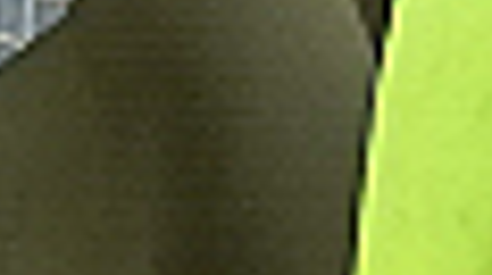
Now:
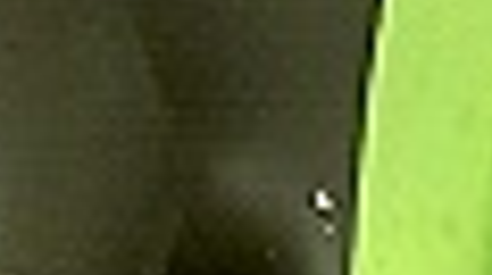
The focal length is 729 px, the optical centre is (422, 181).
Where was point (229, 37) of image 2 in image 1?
out of view
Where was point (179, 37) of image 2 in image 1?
out of view
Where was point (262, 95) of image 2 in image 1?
out of view
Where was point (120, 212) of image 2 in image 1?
out of view
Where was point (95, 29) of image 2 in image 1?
out of view
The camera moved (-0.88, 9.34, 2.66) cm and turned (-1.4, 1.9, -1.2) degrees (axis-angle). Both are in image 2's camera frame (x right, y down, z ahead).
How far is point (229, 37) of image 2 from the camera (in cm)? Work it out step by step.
Match in image 1: out of view, so can't triangulate
Estimated depth ≈ 23.3 cm
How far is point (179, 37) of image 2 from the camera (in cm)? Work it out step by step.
Match in image 1: out of view, so can't triangulate
Estimated depth ≈ 24.3 cm
